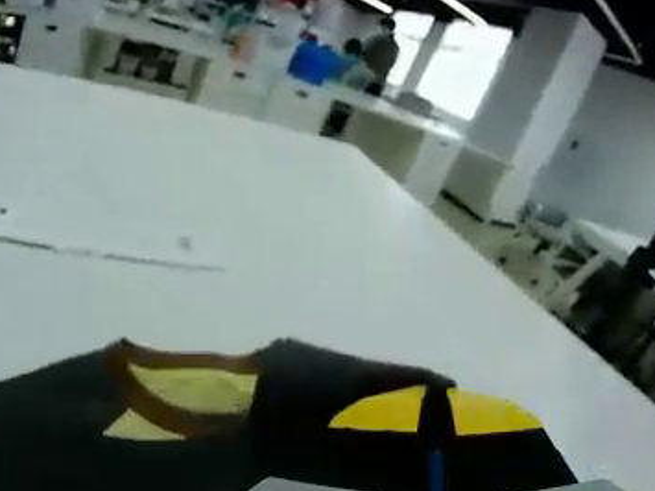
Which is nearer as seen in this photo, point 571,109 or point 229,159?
point 229,159

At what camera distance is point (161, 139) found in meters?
0.572

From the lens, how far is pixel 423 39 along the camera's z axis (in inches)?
211.45

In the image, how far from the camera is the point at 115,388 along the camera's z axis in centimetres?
19.9

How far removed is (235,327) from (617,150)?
461.4cm

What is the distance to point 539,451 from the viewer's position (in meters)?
0.069

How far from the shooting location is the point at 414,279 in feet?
1.551

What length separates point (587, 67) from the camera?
3.278 metres

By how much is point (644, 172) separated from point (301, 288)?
438.9 centimetres

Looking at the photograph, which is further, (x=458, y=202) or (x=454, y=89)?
(x=454, y=89)

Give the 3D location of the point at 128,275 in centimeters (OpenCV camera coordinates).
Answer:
(-16.8, 2.6, 29.6)

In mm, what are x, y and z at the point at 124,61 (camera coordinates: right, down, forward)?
(-2557, -2028, 3841)

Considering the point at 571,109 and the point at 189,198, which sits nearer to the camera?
the point at 189,198

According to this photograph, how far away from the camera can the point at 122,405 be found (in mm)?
192

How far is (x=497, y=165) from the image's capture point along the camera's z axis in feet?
11.469

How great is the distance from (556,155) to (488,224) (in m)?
1.437

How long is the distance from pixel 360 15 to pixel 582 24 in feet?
11.986
